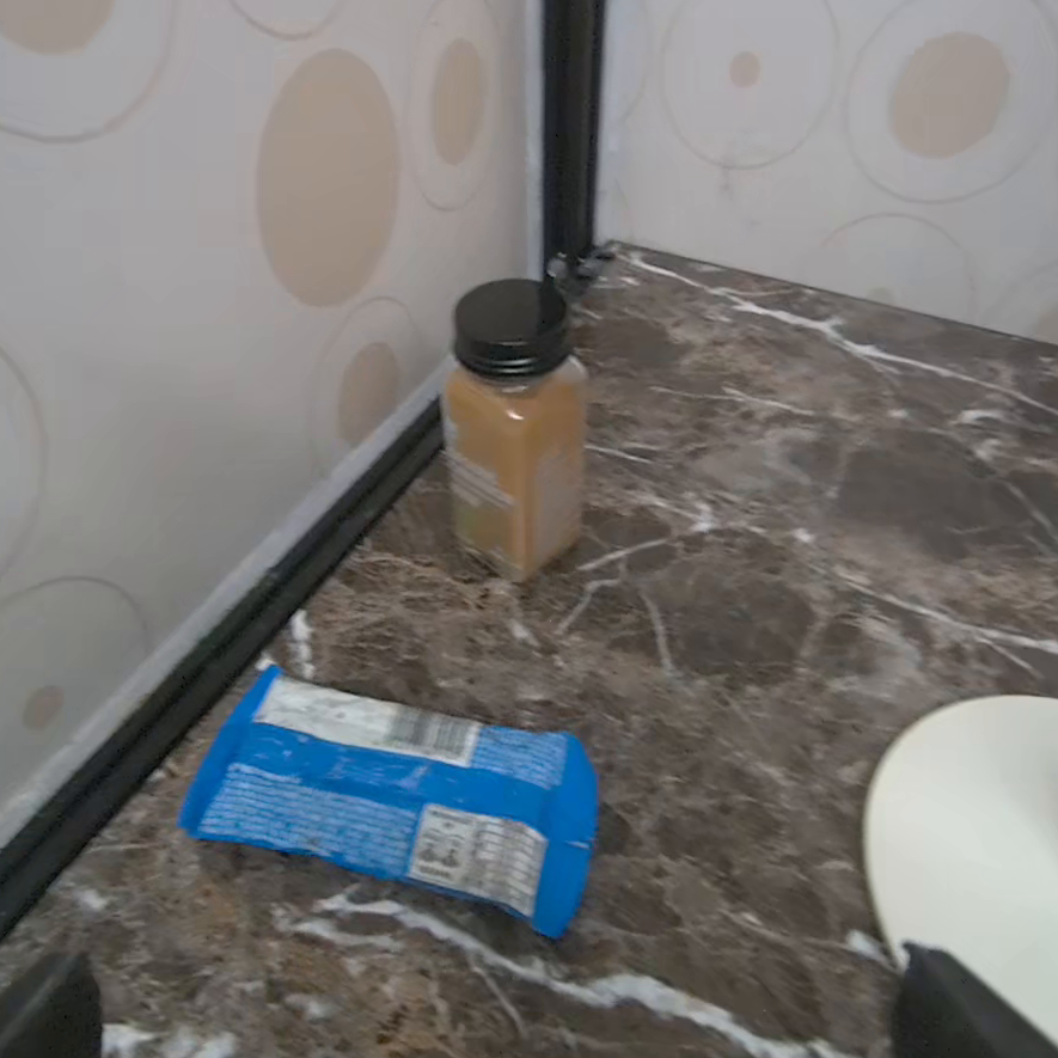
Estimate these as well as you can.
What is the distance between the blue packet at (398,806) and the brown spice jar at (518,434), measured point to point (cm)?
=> 12.4
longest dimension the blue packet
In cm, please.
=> 13.4
